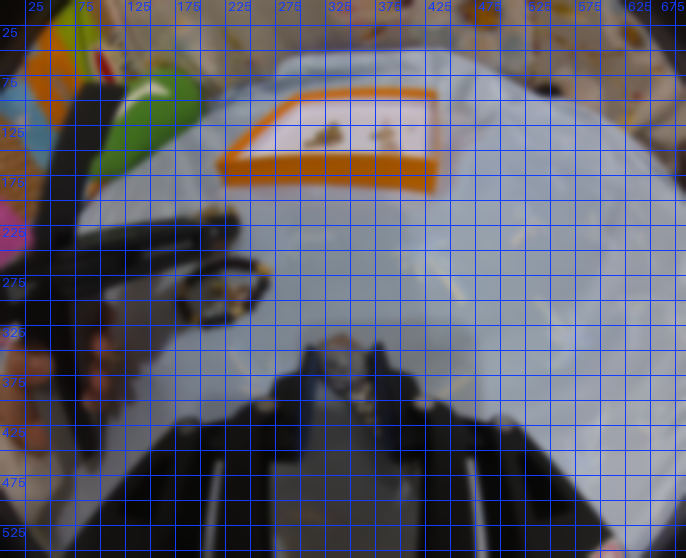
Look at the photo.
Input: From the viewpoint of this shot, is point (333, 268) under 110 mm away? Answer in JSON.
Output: {"value": false}
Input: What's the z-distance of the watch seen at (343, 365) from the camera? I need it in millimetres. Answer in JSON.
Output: {"value_mm": 110}
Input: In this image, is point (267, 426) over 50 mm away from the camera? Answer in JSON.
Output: {"value": true}
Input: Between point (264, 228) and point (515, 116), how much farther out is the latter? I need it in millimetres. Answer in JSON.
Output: {"value_mm": 51}
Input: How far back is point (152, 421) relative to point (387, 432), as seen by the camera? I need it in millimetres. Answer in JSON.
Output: {"value_mm": 41}
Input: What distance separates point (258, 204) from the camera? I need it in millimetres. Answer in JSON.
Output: {"value_mm": 212}
